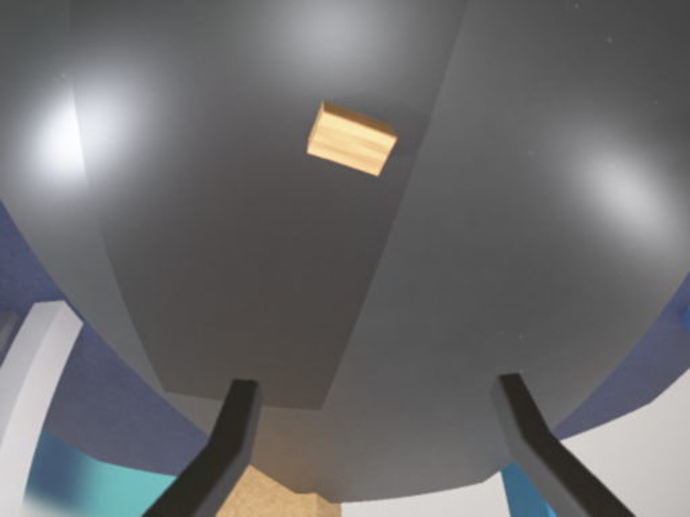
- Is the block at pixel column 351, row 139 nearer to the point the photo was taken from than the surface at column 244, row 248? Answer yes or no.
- yes
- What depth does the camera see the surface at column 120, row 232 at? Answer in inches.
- 8.0 inches
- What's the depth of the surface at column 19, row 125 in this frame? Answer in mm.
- 137 millimeters
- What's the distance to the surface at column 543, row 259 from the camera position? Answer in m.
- 0.241 meters
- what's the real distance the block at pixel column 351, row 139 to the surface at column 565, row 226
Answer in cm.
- 18.0 centimeters
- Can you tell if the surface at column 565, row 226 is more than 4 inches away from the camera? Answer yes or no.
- yes
